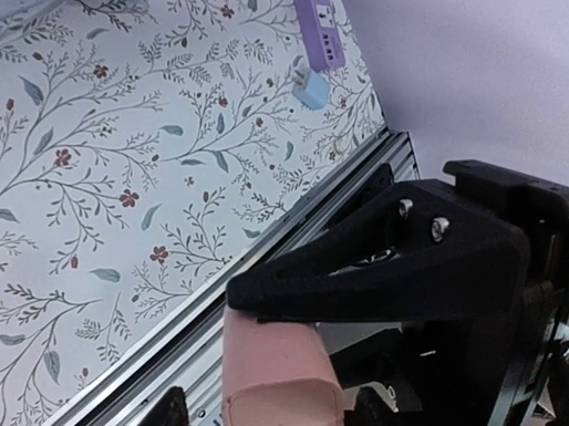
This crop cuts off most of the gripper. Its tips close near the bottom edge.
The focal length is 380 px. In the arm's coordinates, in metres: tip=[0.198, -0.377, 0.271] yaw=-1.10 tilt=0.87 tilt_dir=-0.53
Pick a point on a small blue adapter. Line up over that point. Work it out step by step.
Small blue adapter: at (308, 89)
Going straight down, the gripper lands at: (270, 407)
Gap right in the image: about 0.299 m
Gap up in the image: about 0.209 m
Image right, in the arm's axes = (cos(yaw), sin(yaw)) = (cos(-1.10), sin(-1.10)) = (0.454, -0.891)
Image up, in the arm's axes = (-sin(yaw), cos(yaw)) = (0.891, 0.454)
Move = gap right * image right + gap up * image up = 0.299 * (0.454, -0.891) + 0.209 * (0.891, 0.454) = (0.322, -0.172) m
Target = tip + move = (0.198, -0.377) + (0.322, -0.172) = (0.520, -0.549) m
Distance to move = sqrt(0.322^2 + (-0.172)^2) = 0.365 m
Lined up before moving (within 0.02 m)? 0.365 >= 0.02, so no
